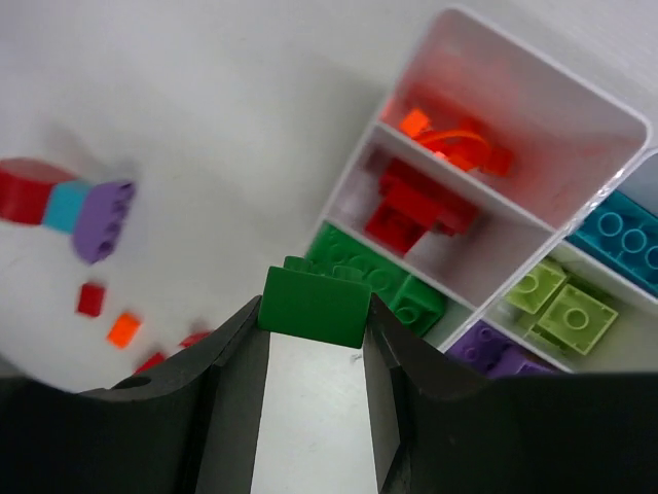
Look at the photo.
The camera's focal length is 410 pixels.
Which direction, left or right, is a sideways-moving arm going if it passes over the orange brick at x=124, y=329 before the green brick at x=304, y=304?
Right.

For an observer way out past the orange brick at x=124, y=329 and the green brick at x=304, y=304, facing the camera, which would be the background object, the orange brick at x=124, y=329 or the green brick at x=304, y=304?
The green brick.

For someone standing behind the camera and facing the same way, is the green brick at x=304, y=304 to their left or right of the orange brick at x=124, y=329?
Right.

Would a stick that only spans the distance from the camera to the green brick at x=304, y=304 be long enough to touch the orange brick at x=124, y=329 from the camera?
No.

